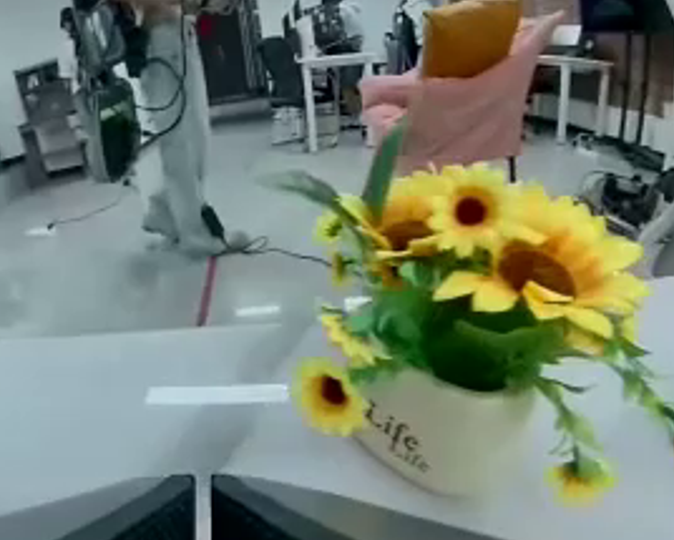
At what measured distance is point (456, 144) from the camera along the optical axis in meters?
1.459

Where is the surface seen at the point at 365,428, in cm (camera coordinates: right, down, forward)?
(2.2, 10.1, 24.2)

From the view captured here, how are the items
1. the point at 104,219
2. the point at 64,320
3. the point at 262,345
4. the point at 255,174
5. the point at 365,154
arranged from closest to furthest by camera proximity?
the point at 262,345
the point at 64,320
the point at 104,219
the point at 255,174
the point at 365,154

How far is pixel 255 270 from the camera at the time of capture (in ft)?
4.546

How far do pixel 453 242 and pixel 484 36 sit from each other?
1.420 meters

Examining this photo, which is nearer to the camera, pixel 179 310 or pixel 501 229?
pixel 501 229

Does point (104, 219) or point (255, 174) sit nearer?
point (104, 219)

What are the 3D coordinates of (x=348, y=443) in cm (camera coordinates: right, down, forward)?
(1.2, 11.8, 25.5)

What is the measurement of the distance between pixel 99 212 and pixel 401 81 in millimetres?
1922

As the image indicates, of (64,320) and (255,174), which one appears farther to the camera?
(255,174)

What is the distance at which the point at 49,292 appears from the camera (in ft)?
4.117

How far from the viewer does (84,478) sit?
0.199m

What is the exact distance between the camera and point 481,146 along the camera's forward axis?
1.500m

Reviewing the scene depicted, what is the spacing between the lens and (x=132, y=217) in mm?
1997

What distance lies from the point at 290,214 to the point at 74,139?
116.90 inches

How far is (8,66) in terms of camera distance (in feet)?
8.990

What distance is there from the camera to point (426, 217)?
189mm

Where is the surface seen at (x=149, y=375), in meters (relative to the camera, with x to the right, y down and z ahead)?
(-0.160, 0.095, 0.296)

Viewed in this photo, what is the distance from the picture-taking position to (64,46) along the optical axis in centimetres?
289.6

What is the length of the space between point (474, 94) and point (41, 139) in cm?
401.1

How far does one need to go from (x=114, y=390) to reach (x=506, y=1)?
61.39 inches

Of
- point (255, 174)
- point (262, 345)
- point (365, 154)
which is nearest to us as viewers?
point (262, 345)

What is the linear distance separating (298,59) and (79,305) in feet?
8.511
